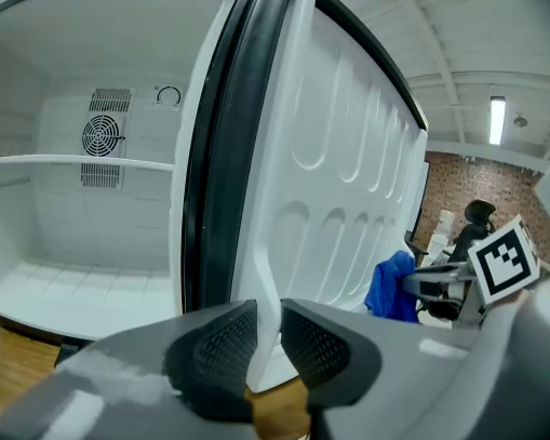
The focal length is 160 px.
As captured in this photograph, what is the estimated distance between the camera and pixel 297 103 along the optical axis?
11.0cm

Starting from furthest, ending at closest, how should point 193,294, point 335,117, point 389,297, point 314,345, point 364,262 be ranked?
point 364,262 → point 389,297 → point 335,117 → point 193,294 → point 314,345

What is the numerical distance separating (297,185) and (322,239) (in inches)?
2.60

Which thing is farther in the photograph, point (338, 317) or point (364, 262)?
point (364, 262)

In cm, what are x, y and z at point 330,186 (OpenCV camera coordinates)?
(5.4, -3.2, 15.3)

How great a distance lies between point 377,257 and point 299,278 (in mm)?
201

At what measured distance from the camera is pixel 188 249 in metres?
0.11

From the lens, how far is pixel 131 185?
25.4cm

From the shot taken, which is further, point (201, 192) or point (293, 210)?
point (293, 210)

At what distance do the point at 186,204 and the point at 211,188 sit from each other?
0.02 m

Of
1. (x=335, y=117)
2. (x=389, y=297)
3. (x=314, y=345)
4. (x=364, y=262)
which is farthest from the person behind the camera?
(x=364, y=262)

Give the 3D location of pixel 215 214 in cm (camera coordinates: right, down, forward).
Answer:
(-3.6, -0.3, 9.5)

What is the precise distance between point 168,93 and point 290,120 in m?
0.31

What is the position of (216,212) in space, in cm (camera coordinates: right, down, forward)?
(-3.5, -0.5, 9.5)

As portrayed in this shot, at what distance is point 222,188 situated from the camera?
9.2cm

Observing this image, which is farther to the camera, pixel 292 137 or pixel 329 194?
pixel 329 194

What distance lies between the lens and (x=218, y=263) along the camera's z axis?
0.12 metres

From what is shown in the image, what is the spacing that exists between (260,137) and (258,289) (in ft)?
0.33

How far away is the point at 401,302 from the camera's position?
0.20m

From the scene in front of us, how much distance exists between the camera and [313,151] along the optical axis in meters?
0.14

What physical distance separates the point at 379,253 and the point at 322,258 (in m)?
0.18

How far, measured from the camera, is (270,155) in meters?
0.09

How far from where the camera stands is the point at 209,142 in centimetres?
8.5
